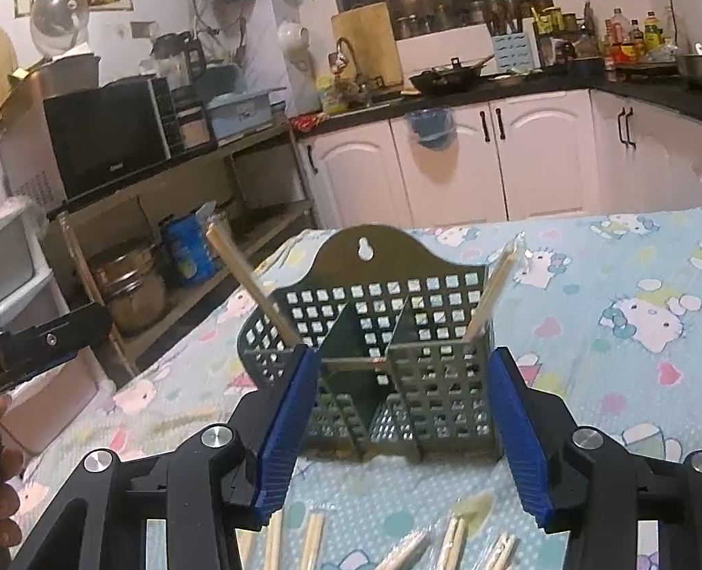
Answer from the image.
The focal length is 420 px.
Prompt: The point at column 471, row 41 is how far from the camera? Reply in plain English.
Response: Close to 178.5 cm.

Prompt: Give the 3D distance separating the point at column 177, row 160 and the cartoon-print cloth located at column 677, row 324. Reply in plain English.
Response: Roughly 125.5 cm in a straight line.

